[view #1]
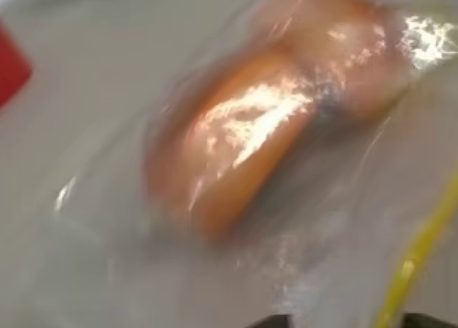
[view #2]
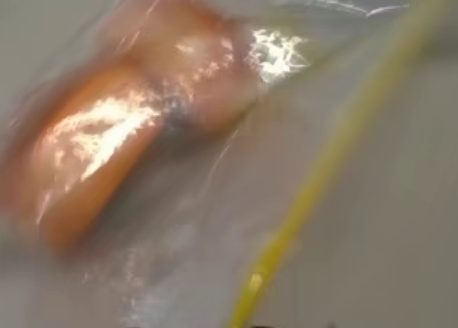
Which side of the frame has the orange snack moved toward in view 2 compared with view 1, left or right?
left
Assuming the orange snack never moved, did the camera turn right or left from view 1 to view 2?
right
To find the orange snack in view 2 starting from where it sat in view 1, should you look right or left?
left
